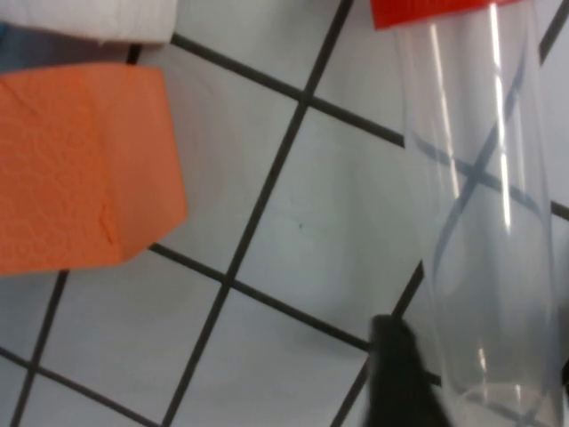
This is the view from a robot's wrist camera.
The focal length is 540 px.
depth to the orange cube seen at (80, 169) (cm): 10
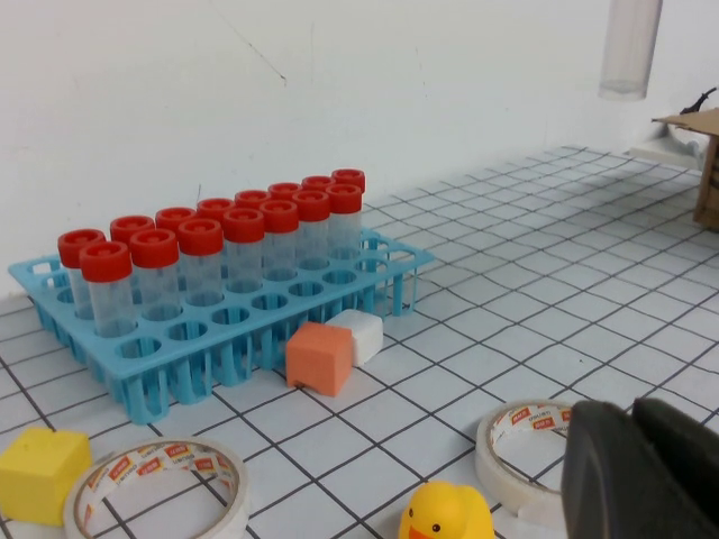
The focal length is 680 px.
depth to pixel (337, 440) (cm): 44
